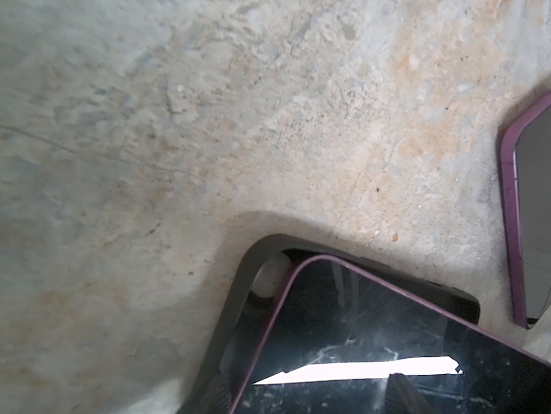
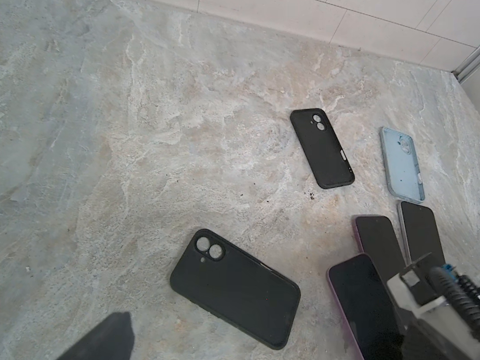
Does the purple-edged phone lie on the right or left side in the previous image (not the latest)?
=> Right
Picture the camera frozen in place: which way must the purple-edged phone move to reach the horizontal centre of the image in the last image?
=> Left
